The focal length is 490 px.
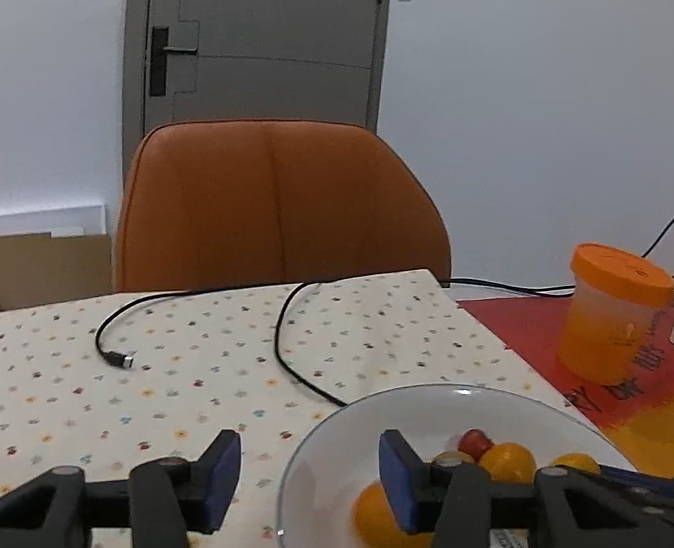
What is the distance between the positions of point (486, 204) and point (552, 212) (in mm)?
237

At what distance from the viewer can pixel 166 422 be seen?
28.5 centimetres

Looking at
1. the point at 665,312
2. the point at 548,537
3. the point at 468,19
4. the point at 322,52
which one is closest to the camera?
the point at 548,537

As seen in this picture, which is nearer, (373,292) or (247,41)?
(373,292)

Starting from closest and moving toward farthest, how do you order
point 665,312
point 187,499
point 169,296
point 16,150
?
point 187,499
point 169,296
point 665,312
point 16,150

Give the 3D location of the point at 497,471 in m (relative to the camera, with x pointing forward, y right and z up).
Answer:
(0.228, 0.085, -0.101)

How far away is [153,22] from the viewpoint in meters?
1.307

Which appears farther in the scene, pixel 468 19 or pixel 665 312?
pixel 468 19

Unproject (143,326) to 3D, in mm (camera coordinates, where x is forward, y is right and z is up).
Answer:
(389, -165, -43)

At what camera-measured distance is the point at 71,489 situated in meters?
0.077

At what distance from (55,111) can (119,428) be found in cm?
142.0

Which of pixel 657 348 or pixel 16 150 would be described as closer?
pixel 657 348

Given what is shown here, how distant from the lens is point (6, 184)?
1.302 m

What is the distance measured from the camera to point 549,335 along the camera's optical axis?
1.533 feet

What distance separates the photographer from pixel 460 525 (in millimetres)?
72

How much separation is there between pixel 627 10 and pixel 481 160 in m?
0.588

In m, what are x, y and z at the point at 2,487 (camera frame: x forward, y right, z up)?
(0.207, -0.191, -0.117)

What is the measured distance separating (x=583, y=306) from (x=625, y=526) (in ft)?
1.176

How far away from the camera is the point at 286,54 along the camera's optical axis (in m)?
1.514

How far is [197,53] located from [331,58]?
45.9 centimetres

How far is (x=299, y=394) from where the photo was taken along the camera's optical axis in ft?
1.074

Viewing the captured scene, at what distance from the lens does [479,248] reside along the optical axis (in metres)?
1.266

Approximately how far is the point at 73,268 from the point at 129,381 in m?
1.319
